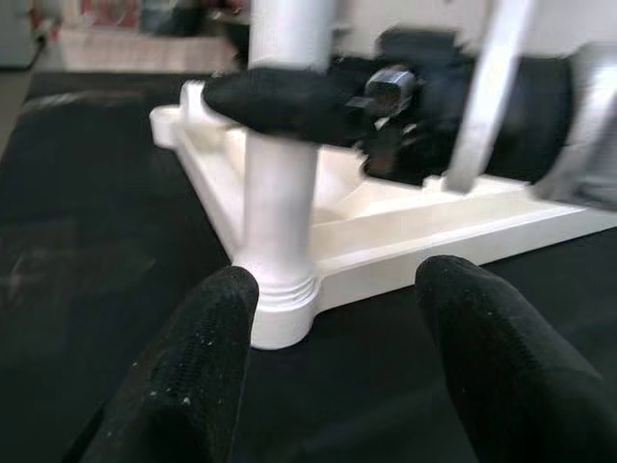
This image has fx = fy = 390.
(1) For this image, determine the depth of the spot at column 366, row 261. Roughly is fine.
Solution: It's 0.25 metres away.
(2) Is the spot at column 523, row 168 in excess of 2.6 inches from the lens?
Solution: Yes
